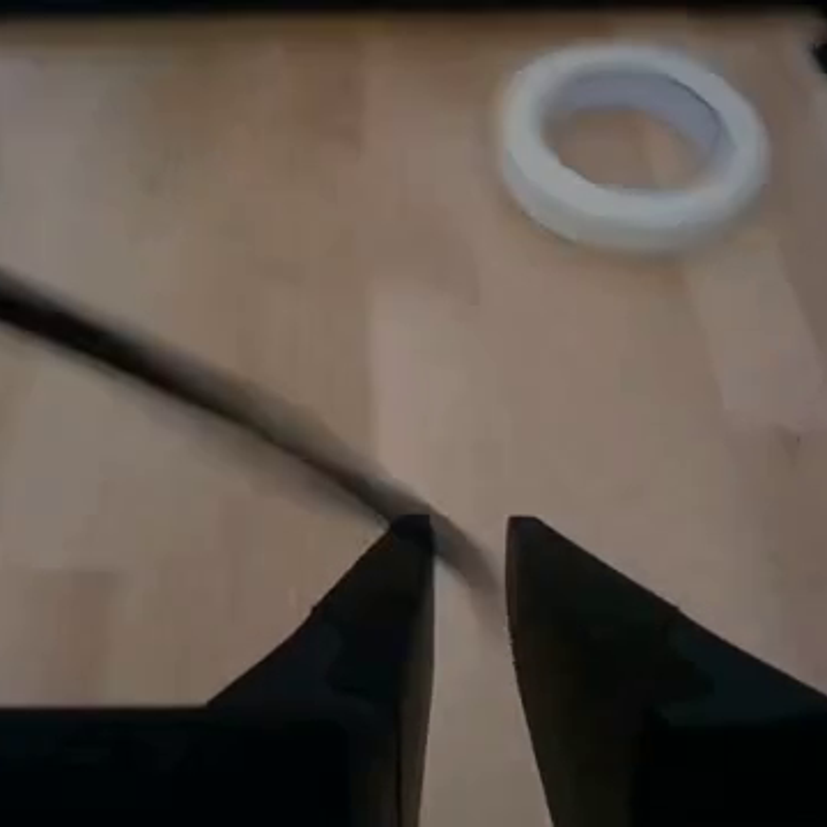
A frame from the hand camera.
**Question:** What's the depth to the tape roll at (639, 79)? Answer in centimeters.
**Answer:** Depth: 33.9 centimeters.

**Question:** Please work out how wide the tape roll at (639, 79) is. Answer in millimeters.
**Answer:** roughly 113 millimeters

